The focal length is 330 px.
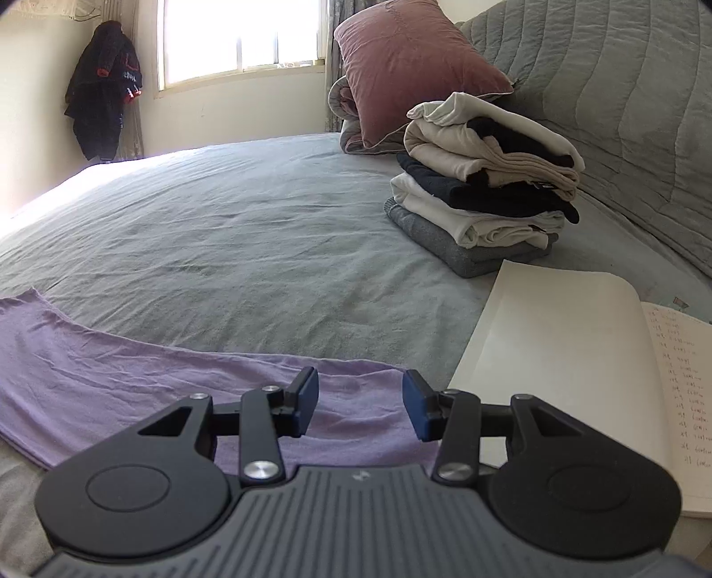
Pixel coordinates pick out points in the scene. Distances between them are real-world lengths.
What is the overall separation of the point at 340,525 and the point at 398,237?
1.296 feet

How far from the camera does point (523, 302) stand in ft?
0.864

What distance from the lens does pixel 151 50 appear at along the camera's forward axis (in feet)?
5.780

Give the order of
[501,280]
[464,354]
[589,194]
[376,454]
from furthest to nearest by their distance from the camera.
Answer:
1. [589,194]
2. [501,280]
3. [464,354]
4. [376,454]

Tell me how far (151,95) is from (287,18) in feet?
4.206

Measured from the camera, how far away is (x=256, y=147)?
3.915ft

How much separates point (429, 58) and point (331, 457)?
2.810 ft

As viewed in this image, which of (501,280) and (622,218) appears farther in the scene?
(622,218)

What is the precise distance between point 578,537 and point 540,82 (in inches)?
39.13

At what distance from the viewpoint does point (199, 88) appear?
6.761 feet

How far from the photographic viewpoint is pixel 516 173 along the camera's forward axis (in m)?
0.285

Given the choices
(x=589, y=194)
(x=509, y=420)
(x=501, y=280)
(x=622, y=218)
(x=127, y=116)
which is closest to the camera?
(x=509, y=420)

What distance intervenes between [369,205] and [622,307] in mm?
385

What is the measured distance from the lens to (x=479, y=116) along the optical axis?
10.52 inches

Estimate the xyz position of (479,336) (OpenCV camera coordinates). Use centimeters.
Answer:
(9.0, 3.1, 23.5)

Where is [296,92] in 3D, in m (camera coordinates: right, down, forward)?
(-0.481, -1.580, 2.212)

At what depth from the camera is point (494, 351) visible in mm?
220

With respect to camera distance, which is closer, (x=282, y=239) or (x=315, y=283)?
(x=315, y=283)

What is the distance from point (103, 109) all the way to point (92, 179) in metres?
1.244

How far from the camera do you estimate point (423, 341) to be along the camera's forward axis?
241mm

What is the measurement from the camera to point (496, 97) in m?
0.693

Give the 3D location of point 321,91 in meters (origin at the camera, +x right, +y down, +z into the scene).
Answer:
(-0.283, -1.588, 2.227)

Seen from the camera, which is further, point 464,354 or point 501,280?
point 501,280
